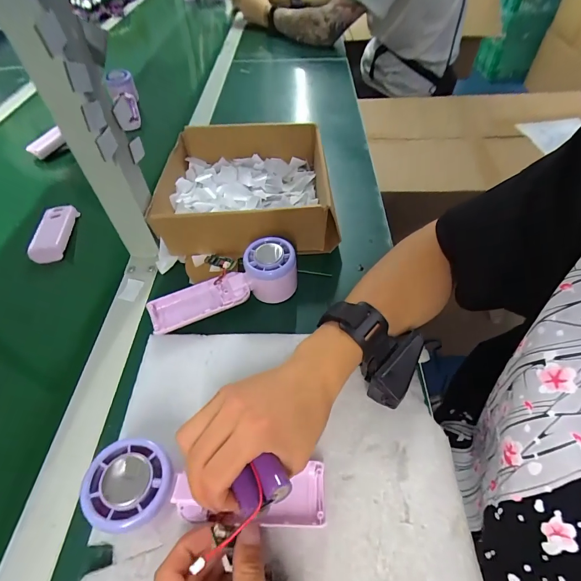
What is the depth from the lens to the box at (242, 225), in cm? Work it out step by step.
Edge pixels: (146, 214), (336, 214)
Actual span across the line of sight ≈ 26.5 cm
Span in pixels = 336 − 146 = 190 px
Focal length ≈ 340 px
Depth = focal length × actual span / span in pixels = 340 × 26.5 / 190 = 47.4 cm
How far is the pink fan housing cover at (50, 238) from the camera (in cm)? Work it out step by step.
Edge pixels: (64, 205), (40, 264)
Actual span across the line of sight ≈ 8.8 cm
Span in pixels = √((64 − 40)² + (264 − 205)²) = 64 px
Depth = focal length × actual span / span in pixels = 340 × 8.8 / 64 = 46.8 cm
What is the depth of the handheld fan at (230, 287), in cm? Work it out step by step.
Edge pixels: (146, 304), (296, 263)
Actual span across the line of sight ≈ 17.0 cm
Span in pixels = √((296 − 146)² + (304 − 263)²) = 156 px
Depth = focal length × actual span / span in pixels = 340 × 17.0 / 156 = 37.1 cm
